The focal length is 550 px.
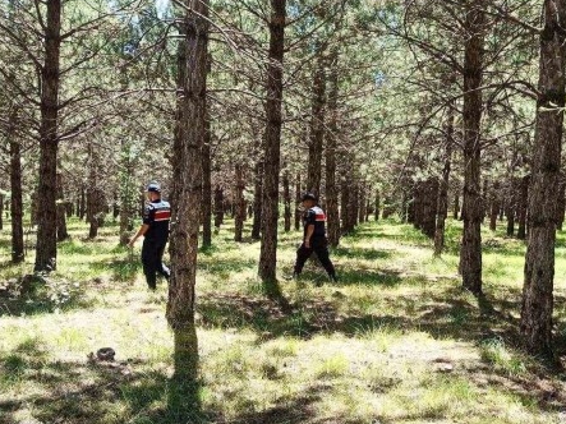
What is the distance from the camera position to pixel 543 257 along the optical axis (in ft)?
20.4

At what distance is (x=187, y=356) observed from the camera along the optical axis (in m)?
6.20

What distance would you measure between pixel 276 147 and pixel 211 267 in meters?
3.65

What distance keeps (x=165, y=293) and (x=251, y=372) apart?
4.15 metres

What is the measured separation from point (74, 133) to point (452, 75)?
7.89m

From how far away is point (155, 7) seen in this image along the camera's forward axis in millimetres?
8689

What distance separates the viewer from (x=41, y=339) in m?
6.75

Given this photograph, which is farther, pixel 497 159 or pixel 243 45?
pixel 497 159

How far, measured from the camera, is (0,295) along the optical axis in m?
9.89

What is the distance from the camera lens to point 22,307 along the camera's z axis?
28.9ft

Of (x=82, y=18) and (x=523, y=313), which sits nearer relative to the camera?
(x=523, y=313)

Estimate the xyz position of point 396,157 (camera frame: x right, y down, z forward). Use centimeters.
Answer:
(412, -197, 1990)

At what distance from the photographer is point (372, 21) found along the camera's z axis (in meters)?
9.03

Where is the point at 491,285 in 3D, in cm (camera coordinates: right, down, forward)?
(433, 153, 1141)

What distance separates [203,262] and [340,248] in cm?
506

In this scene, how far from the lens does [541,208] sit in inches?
241

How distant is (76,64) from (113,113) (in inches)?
148

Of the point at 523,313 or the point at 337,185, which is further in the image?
the point at 337,185

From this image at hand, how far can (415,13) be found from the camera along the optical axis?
23.9 feet

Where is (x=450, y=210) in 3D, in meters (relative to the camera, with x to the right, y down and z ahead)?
(20.76, -0.25, 68.05)

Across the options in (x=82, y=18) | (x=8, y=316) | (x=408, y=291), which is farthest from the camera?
(x=82, y=18)

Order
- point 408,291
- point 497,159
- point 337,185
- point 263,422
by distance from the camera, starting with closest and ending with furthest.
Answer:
point 263,422, point 408,291, point 497,159, point 337,185

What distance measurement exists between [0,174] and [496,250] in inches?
681
